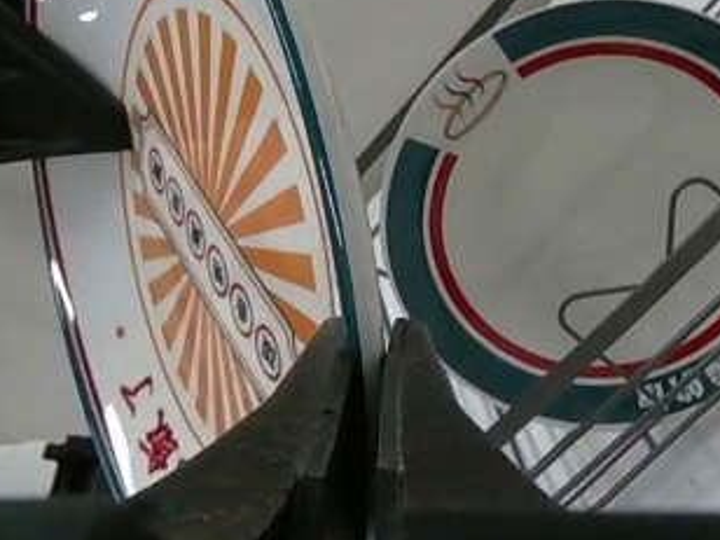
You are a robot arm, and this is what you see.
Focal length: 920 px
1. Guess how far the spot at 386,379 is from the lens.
113 mm
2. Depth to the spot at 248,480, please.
83 mm
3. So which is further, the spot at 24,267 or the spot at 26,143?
the spot at 24,267
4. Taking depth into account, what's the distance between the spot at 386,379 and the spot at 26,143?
193 mm
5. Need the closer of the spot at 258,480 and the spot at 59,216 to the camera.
the spot at 258,480
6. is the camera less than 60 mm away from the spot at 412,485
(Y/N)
N
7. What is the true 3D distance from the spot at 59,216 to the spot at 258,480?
217 mm
